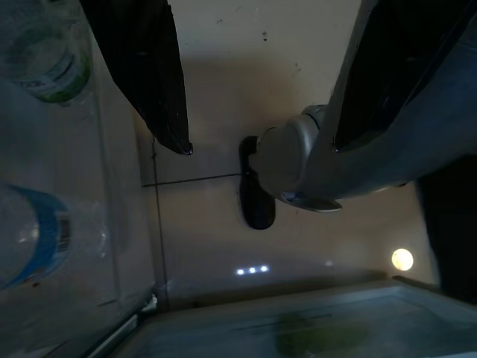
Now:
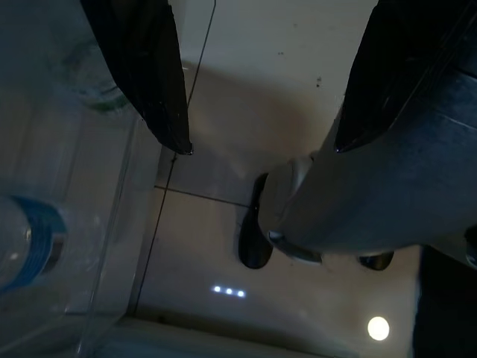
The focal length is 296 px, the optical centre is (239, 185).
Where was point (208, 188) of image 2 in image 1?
[196, 170]
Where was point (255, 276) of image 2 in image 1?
[268, 236]
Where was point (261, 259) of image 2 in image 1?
[269, 217]
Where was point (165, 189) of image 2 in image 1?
[155, 185]
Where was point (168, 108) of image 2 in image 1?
on the gripper
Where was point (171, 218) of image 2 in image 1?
[171, 210]
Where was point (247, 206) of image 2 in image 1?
[239, 174]
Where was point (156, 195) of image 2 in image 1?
[148, 193]
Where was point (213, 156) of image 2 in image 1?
[191, 139]
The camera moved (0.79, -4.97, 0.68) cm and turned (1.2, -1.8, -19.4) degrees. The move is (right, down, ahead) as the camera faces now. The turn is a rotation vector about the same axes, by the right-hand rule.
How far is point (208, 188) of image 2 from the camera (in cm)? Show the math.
Same point in image 1: (196, 170)
Lens distortion: small
Without the rotation = (196, 170) rotated by (-1.2, 1.8, 19.4) degrees = (212, 164)
Disparity in y = 164 - 188 = -24 px
Pixels from centre = 164 - 185 = -21 px
Depth = (focal length * move down - pixels from centre * move ahead) / disparity = (296 * (-4.97) - (-21) * 0.68) / (-24) = (-1471.12 - (-14.28)) / (-24) = -1456.84 / (-24) = 60.7 cm
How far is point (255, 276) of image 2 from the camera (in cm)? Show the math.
Same point in image 1: (268, 236)
Lens distortion: small
Without the rotation = (268, 236) rotated by (-1.2, 1.8, 19.4) degrees = (258, 251)
Disparity in y = 251 - 276 = -25 px
Pixels from centre = 251 - 185 = 66 px
Depth = (focal length * move down - pixels from centre * move ahead) / disparity = (296 * (-4.97) - 66 * 0.68) / (-25) = (-1471.12 - 44.88) / (-25) = -1516 / (-25) = 60.6 cm
